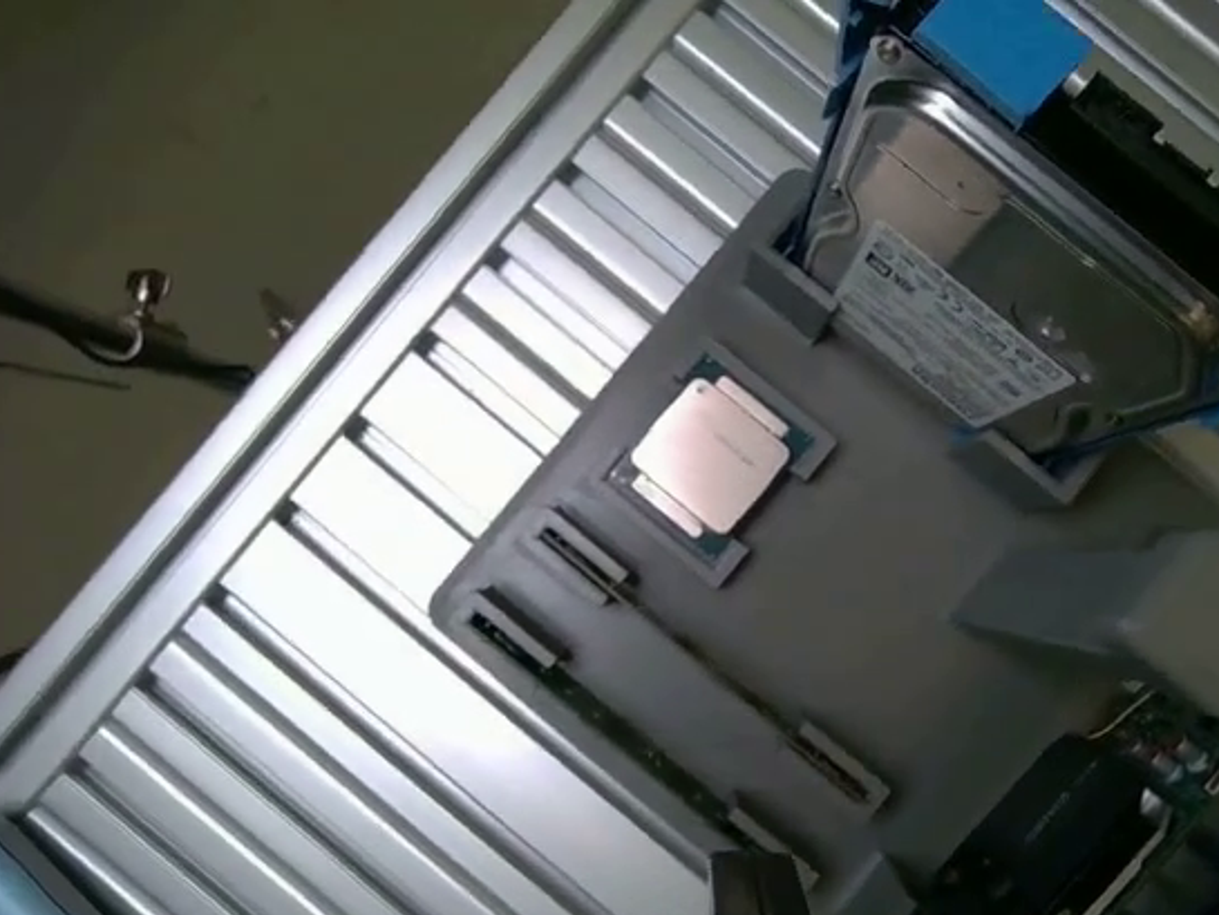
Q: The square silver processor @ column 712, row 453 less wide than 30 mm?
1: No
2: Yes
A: 1
